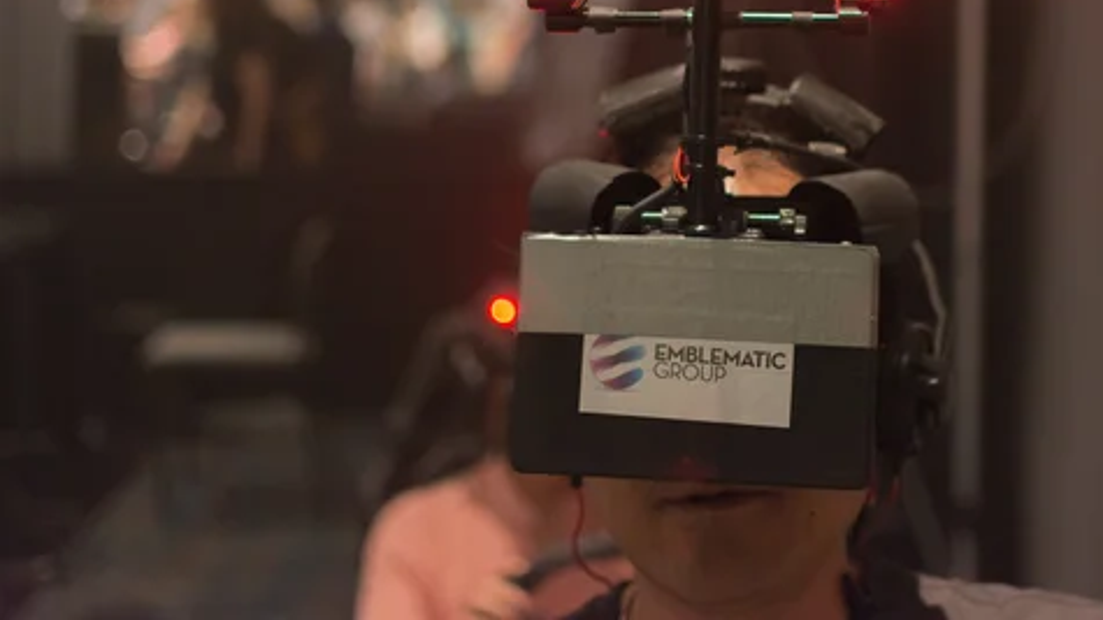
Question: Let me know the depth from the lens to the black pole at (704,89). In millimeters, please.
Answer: The depth is 935 mm.

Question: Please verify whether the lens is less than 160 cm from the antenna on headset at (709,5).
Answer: Yes

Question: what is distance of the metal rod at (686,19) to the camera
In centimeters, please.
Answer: It's 95 cm away.

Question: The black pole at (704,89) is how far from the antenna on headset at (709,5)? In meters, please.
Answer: Looks like 0.04 m.

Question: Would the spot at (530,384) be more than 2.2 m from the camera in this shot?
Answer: No

